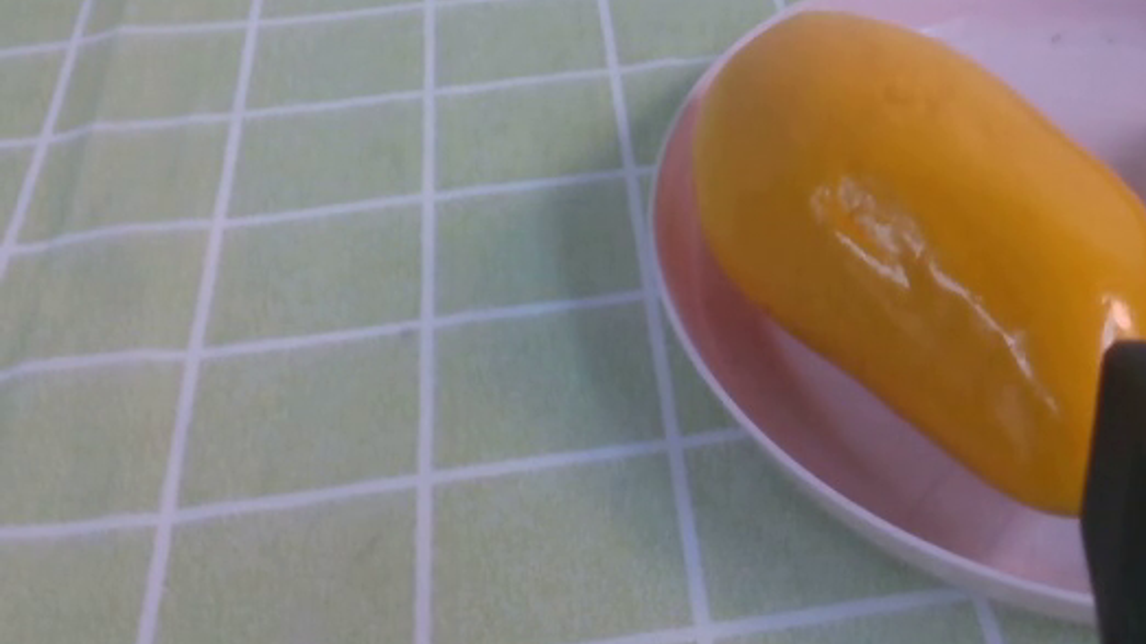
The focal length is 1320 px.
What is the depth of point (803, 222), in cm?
23.9
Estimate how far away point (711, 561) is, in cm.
24.1
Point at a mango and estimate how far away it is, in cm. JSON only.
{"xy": [892, 202], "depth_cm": 23.3}
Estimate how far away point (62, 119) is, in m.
0.344
